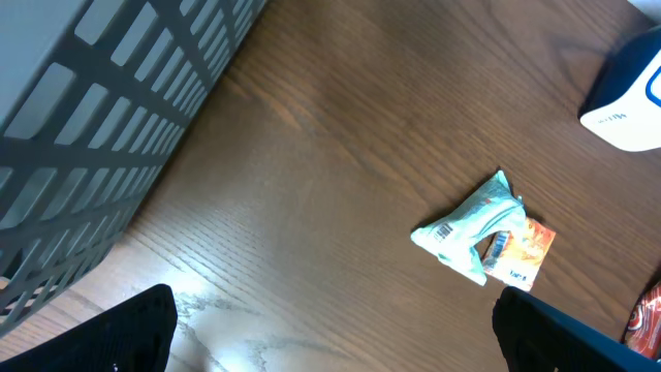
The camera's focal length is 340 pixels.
end effector advance needed to reach the grey slatted basket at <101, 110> (cm): 6.9
pre-approach end effector alignment for the grey slatted basket (cm; count right and down as positive): -9.7, -4.0
the orange packet at <514, 254> left or right of hand: right
